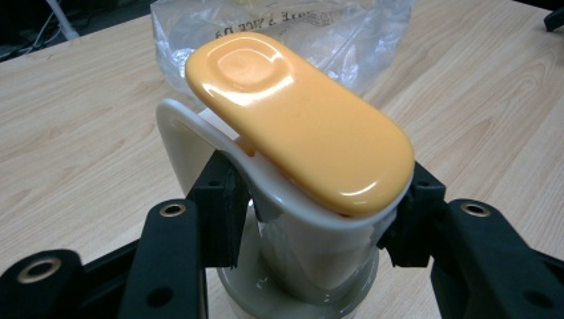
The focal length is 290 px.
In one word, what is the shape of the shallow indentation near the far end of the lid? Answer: Round.
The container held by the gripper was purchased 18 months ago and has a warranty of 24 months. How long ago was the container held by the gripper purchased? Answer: The container was purchased 18 months ago.
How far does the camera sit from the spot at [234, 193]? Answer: 8.2 centimetres
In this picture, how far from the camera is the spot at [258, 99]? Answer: 8.8 centimetres
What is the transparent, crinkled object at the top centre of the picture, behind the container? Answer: It is a clear plastic bag.
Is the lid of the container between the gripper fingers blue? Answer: No, it is yellow-orange.
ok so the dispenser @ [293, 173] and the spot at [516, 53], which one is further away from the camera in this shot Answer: the spot at [516, 53]
